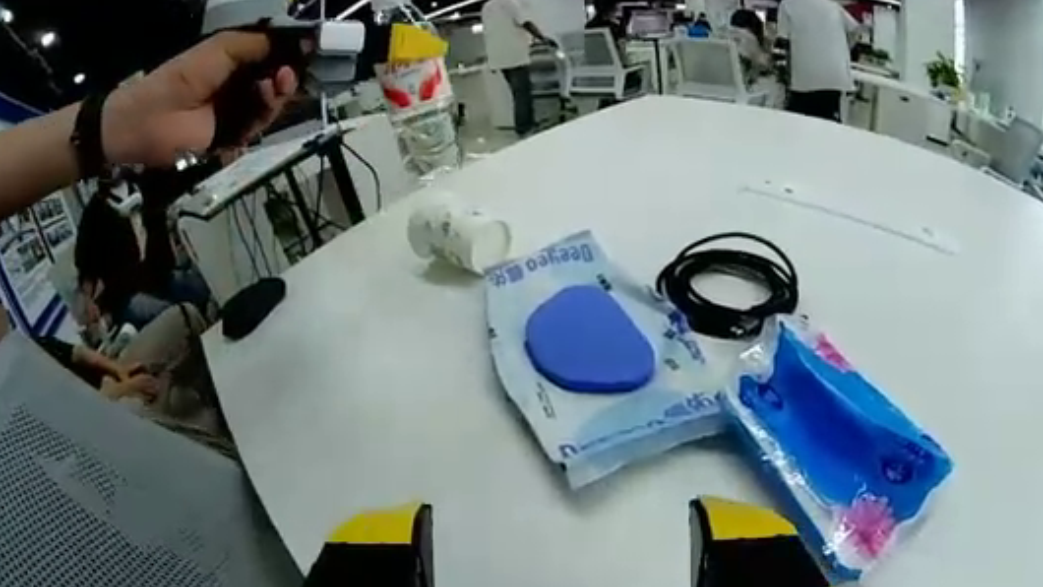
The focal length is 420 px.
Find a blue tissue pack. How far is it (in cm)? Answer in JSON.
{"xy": [607, 426], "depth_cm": 22.1}
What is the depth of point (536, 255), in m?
0.345
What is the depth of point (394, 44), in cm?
21.5
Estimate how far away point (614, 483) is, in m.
0.203
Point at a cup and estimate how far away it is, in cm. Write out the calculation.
Pixel: (455, 233)
Opposite edges: (451, 263), (467, 206)
Size in the image = √((467 - 451)² + (263 - 206)²) = 59 px
Physical size ≈ 5.3 cm
Distance from the camera = focal length × physical size / size in the image = 420 × 5.3 / 59 = 37.7 cm
